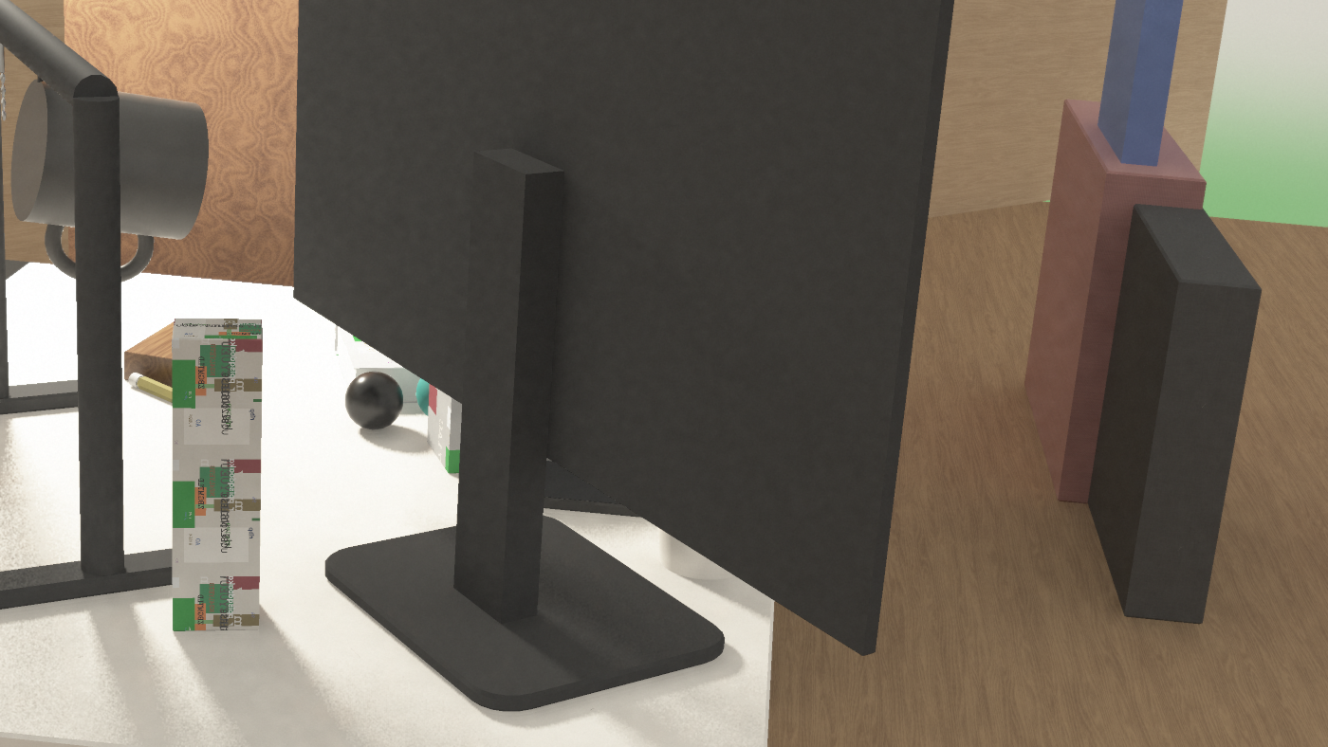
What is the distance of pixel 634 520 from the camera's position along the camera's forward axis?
138.8 cm

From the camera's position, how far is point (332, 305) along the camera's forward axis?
1.39 m

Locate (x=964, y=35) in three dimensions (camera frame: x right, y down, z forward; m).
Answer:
(0.806, -0.908, 5.526)

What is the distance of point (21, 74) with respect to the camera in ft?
12.84

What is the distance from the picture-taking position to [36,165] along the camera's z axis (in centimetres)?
124.6

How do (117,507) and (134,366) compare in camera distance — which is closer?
(117,507)

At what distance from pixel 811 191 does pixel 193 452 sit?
40.2 centimetres

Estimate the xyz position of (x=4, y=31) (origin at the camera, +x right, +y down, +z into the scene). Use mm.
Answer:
(-409, -212, 1277)

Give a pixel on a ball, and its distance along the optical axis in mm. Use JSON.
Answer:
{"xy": [374, 400], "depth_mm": 1487}

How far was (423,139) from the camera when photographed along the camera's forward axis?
1257 mm

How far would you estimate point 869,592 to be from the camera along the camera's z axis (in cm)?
96.7

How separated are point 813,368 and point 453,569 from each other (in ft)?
1.23

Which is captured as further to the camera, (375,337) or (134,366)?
(134,366)

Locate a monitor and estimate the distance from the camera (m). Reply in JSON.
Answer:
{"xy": [625, 302], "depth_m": 1.101}

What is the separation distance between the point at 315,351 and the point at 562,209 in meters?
0.58

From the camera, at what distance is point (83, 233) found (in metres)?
1.15

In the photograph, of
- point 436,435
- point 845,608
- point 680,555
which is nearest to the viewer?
point 845,608

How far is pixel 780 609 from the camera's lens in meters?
3.22

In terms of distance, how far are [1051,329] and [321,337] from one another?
2538 millimetres
